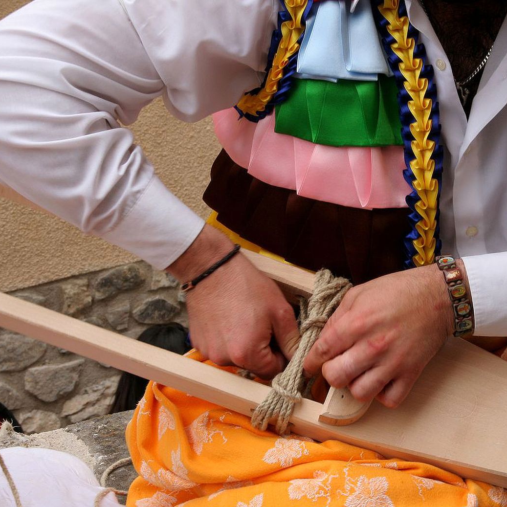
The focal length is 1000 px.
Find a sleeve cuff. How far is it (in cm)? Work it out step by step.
Pixel: (157, 226)
Edge pixels: (113, 243), (193, 211)
Apparent size = sqrt((193 - 113)^2 + (243 - 211)^2) = 86 px
Actual size ≈ 8.1 cm
Depth = focal length * actual size / apparent size = 1000 * 8.1 / 86 = 94.2 cm
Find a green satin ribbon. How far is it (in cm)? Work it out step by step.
Pixel: (341, 113)
Edge pixels: (275, 109), (399, 114)
Apparent size = sqrt((399 - 275)^2 + (114 - 109)^2) = 124 px
Actual size ≈ 11.8 cm
Depth = focal length * actual size / apparent size = 1000 * 11.8 / 124 = 95.2 cm
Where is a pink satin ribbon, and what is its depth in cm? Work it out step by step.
Pixel: (315, 164)
Edge pixels: (216, 135), (408, 191)
Apparent size = sqrt((408 - 216)^2 + (191 - 135)^2) = 200 px
Actual size ≈ 19.7 cm
Depth = focal length * actual size / apparent size = 1000 * 19.7 / 200 = 98.5 cm
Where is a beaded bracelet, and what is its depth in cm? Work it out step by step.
Pixel: (457, 295)
Edge pixels: (446, 255), (467, 333)
Apparent size = sqrt((467 - 446)^2 + (333 - 255)^2) = 81 px
Actual size ≈ 7.6 cm
Depth = focal length * actual size / apparent size = 1000 * 7.6 / 81 = 93.8 cm
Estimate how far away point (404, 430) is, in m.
0.925
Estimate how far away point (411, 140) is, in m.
0.964
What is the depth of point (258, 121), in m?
1.011
